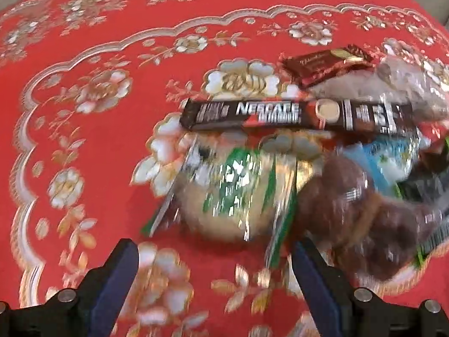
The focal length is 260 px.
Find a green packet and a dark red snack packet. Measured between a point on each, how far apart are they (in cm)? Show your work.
Green packet: at (233, 194), depth ≈ 12.6 cm
Dark red snack packet: at (308, 69), depth ≈ 18.7 cm
Difference in the image plane ≈ 11.3 cm
Depth difference = 18.7 − 12.6 = 6.1 cm
Total distance = √(difference in the image plane² + depth difference²) = √(11.3² + 6.1²) = 12.8 cm
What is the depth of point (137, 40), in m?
0.22
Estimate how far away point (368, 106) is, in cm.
13.1
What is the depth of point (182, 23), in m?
0.23
